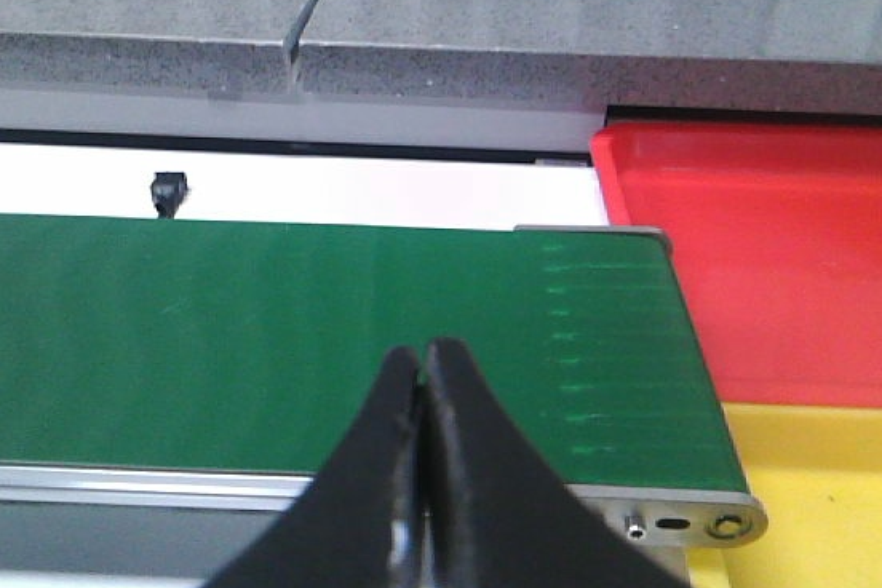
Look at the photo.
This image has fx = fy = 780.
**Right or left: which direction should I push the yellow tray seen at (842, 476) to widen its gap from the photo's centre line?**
right

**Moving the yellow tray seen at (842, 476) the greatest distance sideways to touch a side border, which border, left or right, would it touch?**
left

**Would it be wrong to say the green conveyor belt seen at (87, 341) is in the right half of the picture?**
yes

